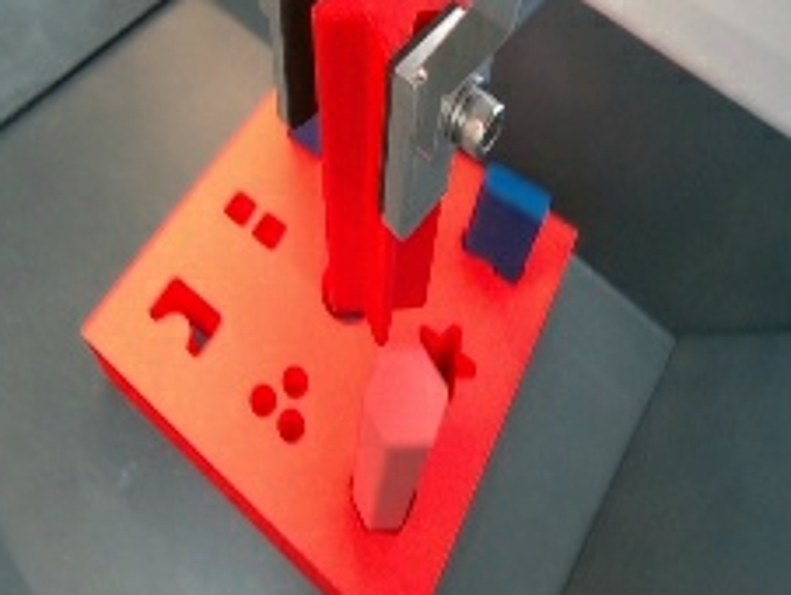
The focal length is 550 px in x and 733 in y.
need width of the short blue block at x=509, y=211
Answer: roughly 0.036 m
What's the camera's distance to the short blue block at x=509, y=211?
Answer: roughly 0.320 m
